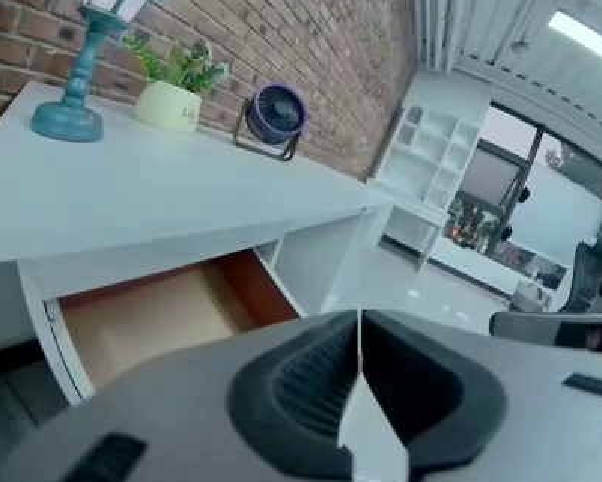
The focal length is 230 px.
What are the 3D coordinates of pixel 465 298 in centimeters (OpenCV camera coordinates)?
(170.7, 69.3, 202.0)

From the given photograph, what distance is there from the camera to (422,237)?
8.947 ft

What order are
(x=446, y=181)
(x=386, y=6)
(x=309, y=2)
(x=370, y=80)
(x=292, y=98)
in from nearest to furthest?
(x=292, y=98)
(x=309, y=2)
(x=386, y=6)
(x=370, y=80)
(x=446, y=181)

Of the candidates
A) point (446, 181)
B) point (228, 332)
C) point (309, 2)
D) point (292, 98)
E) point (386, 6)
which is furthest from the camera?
point (446, 181)

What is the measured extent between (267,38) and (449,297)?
8.110 ft

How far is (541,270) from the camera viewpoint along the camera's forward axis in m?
2.259

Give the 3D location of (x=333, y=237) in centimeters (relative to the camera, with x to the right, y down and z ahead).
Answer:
(12.4, -1.3, 88.1)

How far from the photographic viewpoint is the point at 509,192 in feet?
7.519

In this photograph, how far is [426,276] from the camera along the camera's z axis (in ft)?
7.550

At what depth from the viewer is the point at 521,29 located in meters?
0.924

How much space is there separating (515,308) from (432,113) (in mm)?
2584

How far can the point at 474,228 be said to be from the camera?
2603mm

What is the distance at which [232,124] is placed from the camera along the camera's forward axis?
79.6 centimetres

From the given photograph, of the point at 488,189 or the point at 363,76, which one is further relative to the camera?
the point at 488,189

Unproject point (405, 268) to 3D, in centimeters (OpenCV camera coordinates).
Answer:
(112.7, 33.6, 232.9)

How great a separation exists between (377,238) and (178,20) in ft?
8.270

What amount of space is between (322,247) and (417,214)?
1.708 metres

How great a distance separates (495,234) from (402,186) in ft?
5.267

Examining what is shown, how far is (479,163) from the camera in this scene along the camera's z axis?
2422 millimetres

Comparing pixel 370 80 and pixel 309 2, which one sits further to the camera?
pixel 370 80

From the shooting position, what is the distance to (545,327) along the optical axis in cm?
12.8

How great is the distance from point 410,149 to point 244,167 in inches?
104.14

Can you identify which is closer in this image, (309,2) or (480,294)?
(309,2)
